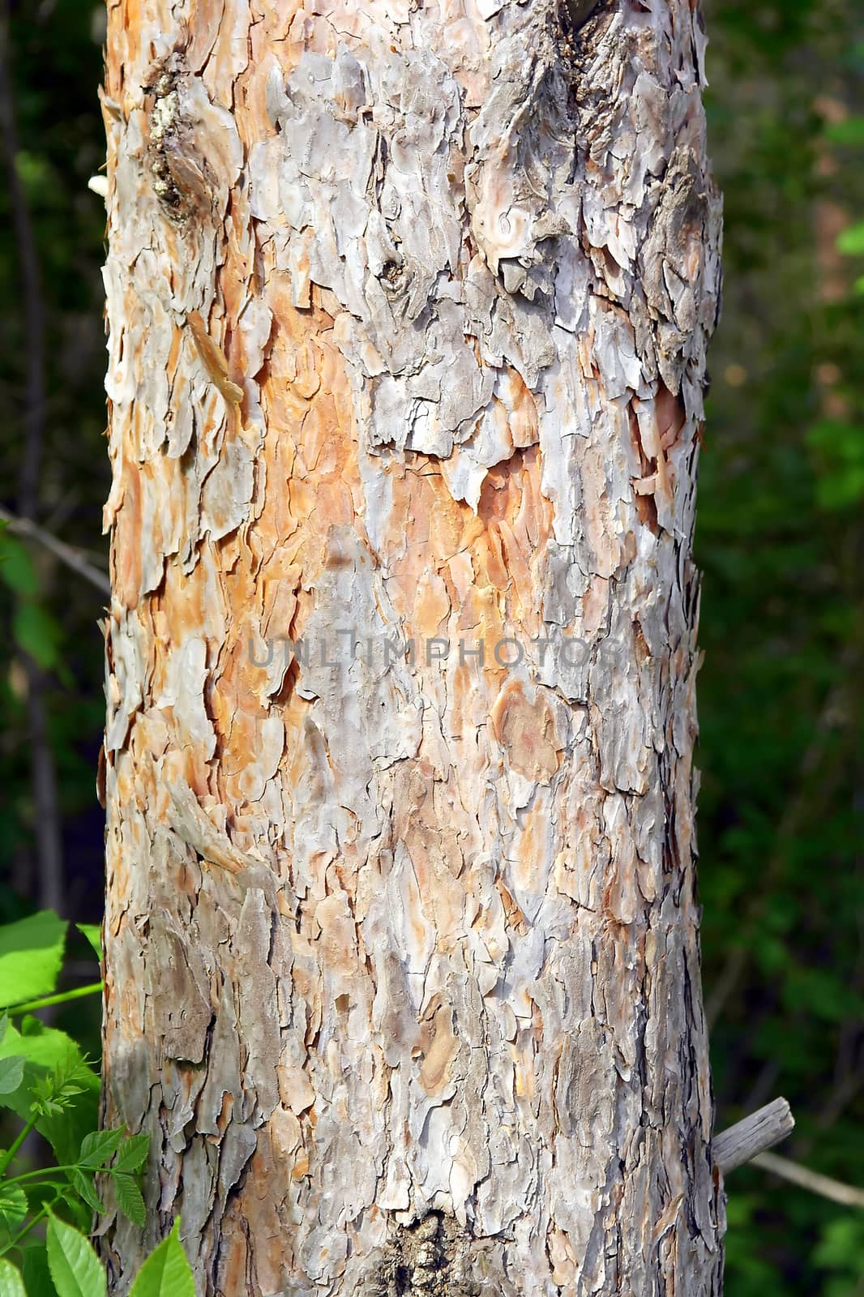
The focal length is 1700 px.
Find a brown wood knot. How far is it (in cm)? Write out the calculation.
Location: (174, 143)
Opposite edges: (164, 60), (185, 220)
Apparent span = sqrt((185 - 164)**2 + (220 - 60)**2) = 161 px
True span ~ 6.3 cm
Depth = focal length * true span / apparent span = 1700 * 6.3 / 161 = 66.5 cm
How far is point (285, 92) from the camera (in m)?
0.64
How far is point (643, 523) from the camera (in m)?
0.68
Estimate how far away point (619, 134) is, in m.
0.66
